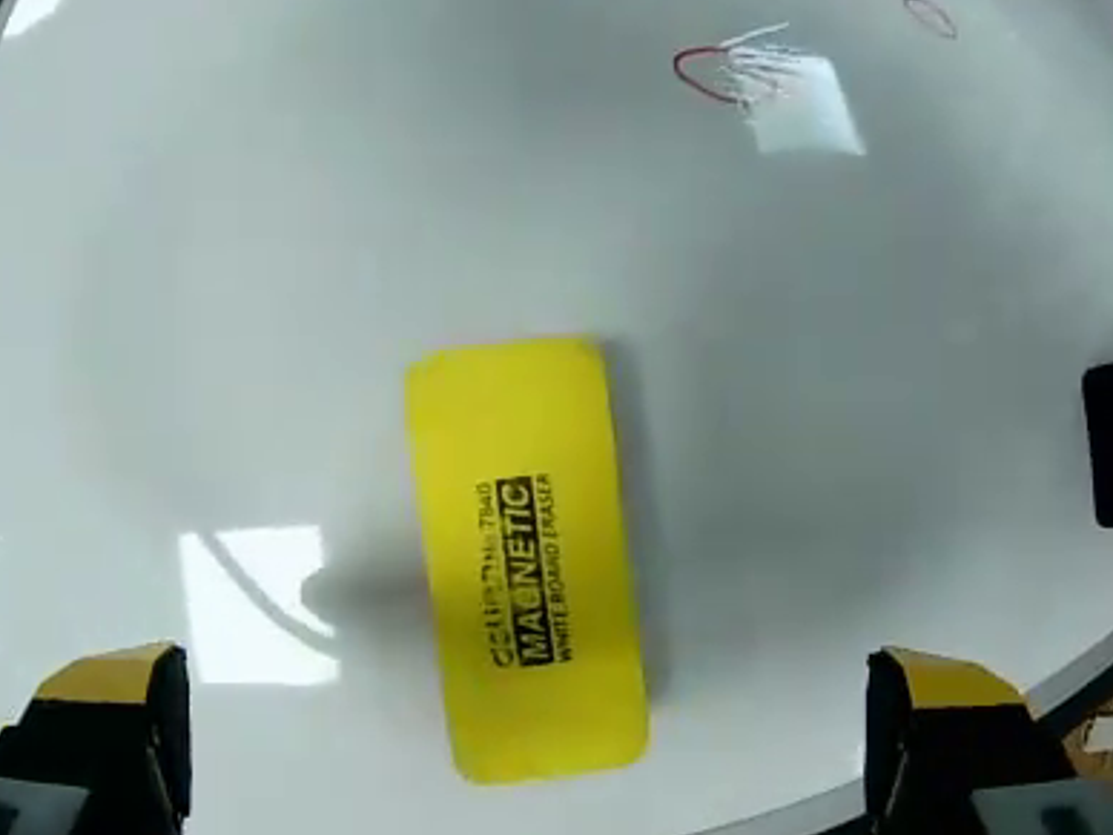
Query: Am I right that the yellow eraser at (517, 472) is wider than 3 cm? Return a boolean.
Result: true
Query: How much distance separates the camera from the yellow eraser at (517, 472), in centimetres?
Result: 14.1
